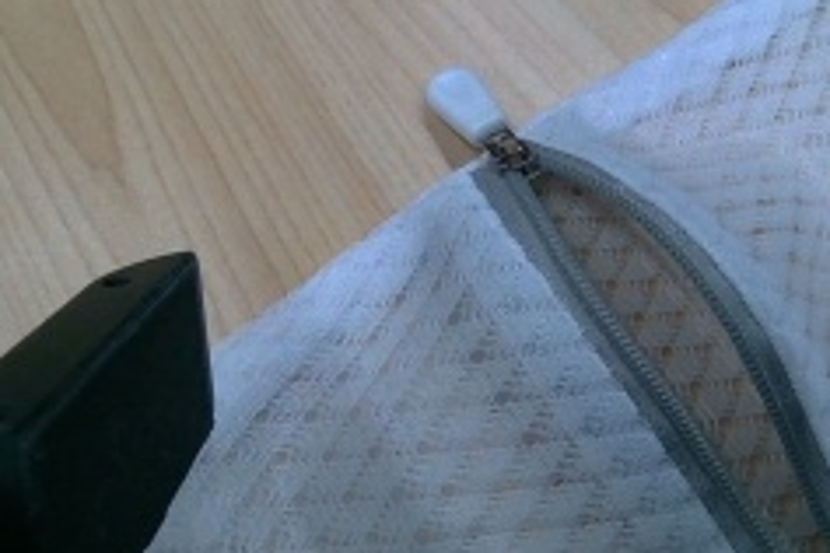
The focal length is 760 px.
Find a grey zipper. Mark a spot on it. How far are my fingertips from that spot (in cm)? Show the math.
Where the fingertips would meet: at (521, 275), depth ~ 11.2 cm
Grey zipper: at (674, 351), depth ~ 12.0 cm
Forward = object depth - fingertip depth = 12.0 - 11.2 = 0.8 cm
Right of the fingertips ~ 2.5 cm
Down from the fingertips ~ 1.3 cm
Straight-line distance = sqrt(forward**2 + right**2 + down**2) = sqrt(0.8**2 + 2.5**2 + 1.3**2) = 2.9 cm
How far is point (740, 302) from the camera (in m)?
0.113
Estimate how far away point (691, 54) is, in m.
0.144
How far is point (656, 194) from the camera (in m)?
0.124
